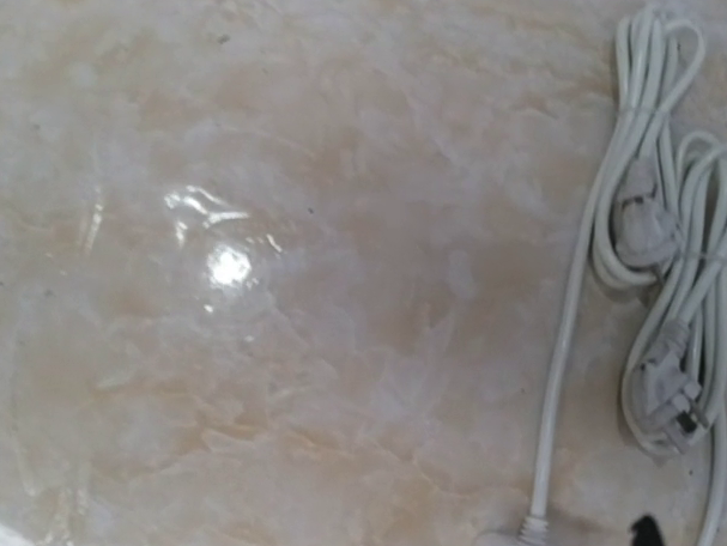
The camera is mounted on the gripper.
the point at (659, 255) range from camera (inches)	10.6
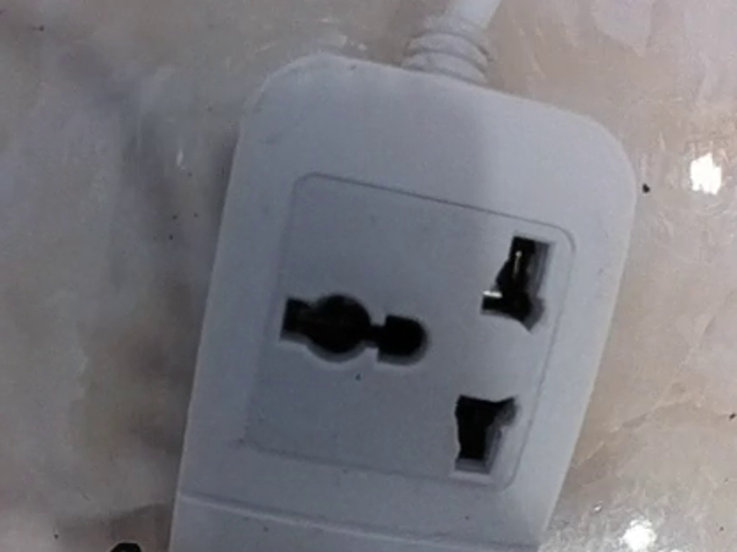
the point at (610, 286) range from camera (inches)	2.9
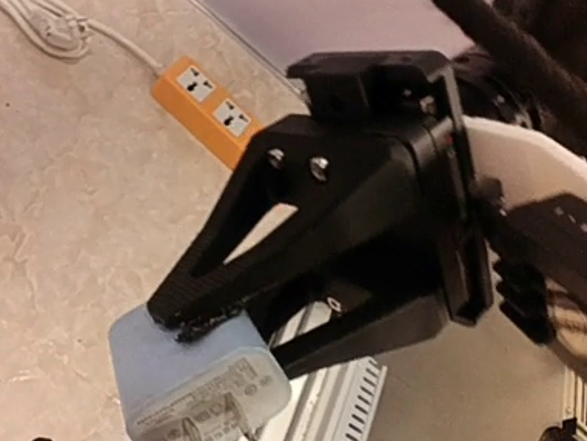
the point at (398, 293) range from camera (inches)	6.5
